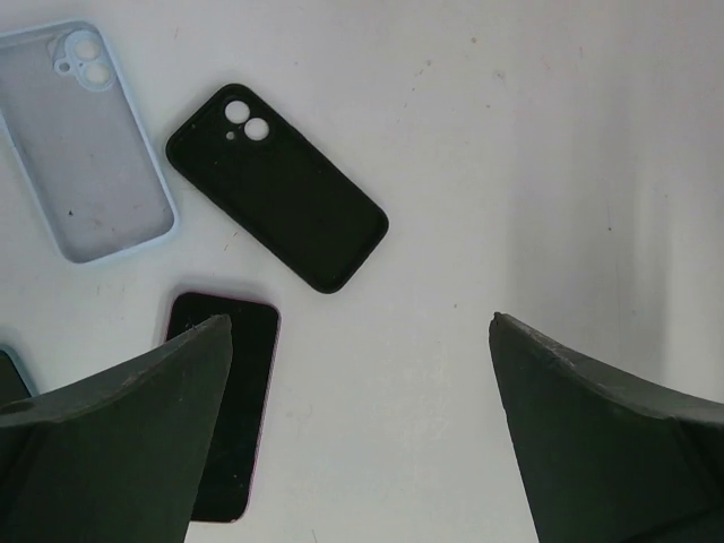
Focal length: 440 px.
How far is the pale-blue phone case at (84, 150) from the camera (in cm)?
27.6
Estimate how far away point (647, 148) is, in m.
0.393
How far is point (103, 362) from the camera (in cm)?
27.7
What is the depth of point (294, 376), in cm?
30.6
